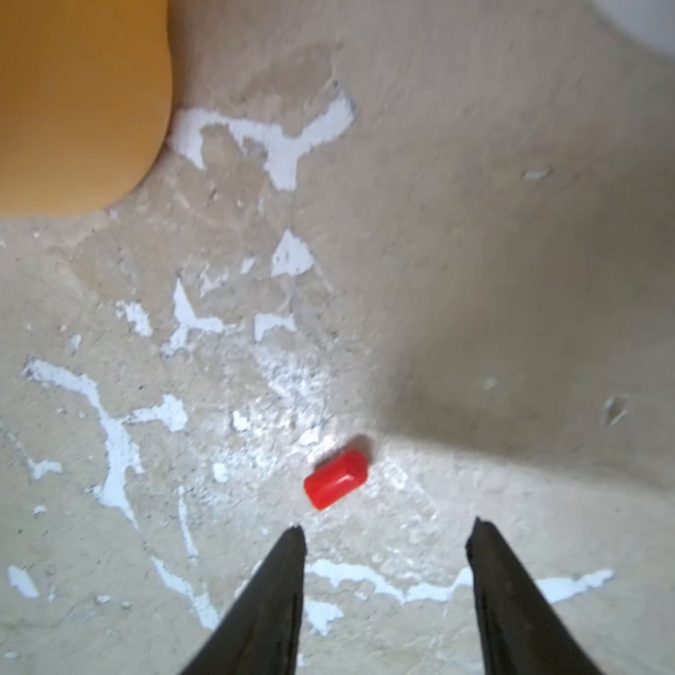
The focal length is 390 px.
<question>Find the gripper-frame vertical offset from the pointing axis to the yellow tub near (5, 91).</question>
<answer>up by 93mm</answer>
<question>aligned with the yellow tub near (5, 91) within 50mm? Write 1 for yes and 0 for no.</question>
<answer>0</answer>
